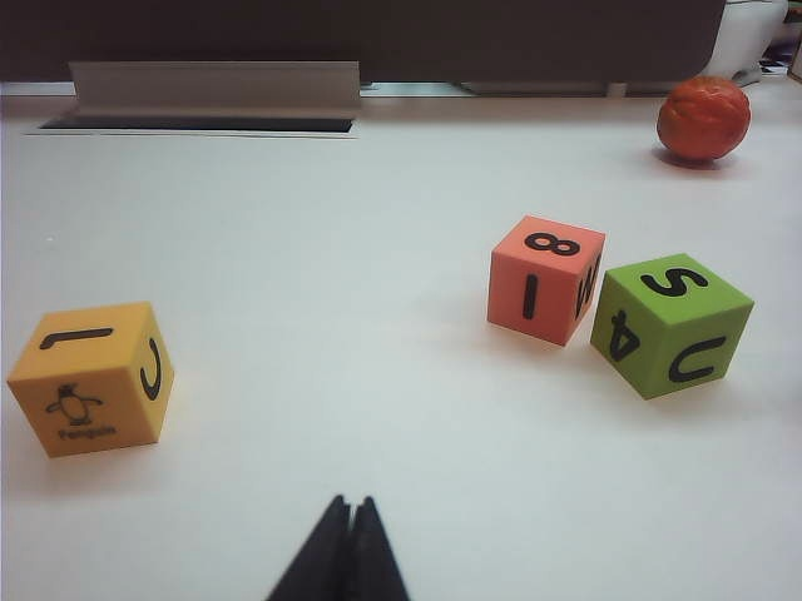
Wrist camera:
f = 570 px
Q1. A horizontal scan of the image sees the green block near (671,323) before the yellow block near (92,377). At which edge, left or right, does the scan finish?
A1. left

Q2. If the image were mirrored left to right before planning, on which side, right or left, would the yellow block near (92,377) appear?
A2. right

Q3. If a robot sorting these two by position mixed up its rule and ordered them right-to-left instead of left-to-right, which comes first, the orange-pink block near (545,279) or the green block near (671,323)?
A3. the green block

